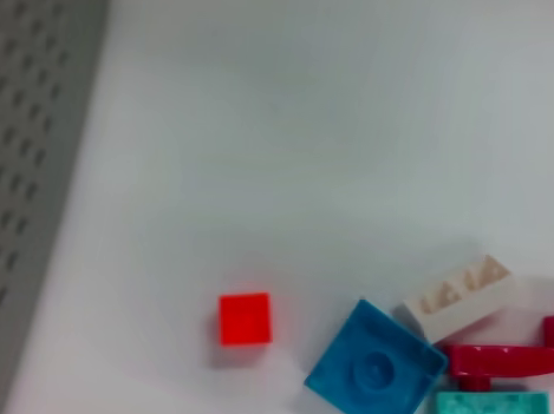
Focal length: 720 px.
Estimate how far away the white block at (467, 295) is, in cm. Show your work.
Real size ~ 3.0 cm
Edges: (417, 321), (510, 274)
Apparent size = sqrt((510 - 417)**2 + (321 - 274)**2) = 104 px
Distance = focal length * real size / apparent size = 720 * 3.0 / 104 = 20.8 cm
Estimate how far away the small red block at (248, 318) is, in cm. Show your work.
Real size ~ 1.6 cm
Edges: (218, 320), (269, 317)
Apparent size = sqrt((269 - 218)**2 + (320 - 317)**2) = 51 px
Distance = focal length * real size / apparent size = 720 * 1.6 / 51 = 22.6 cm
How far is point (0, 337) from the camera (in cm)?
20.4
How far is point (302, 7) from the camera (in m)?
0.251
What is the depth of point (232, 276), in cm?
23.5
